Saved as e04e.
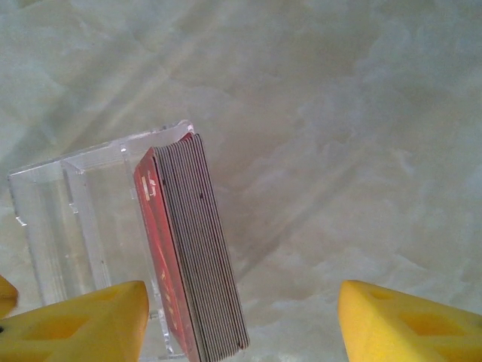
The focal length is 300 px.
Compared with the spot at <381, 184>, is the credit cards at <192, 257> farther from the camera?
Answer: no
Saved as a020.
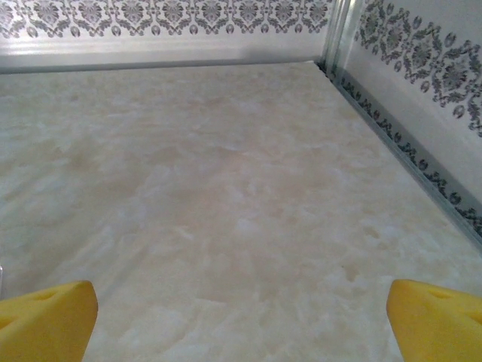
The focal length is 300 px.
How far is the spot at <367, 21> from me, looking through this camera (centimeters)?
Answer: 46.3
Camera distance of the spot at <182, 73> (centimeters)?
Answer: 45.5
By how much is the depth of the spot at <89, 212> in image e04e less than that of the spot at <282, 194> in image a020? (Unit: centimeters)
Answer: 9.1
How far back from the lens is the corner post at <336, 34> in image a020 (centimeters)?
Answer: 51.2
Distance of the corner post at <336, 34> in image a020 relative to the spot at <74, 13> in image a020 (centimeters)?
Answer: 41.8
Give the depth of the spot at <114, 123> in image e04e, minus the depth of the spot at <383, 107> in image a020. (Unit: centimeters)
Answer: -25.4
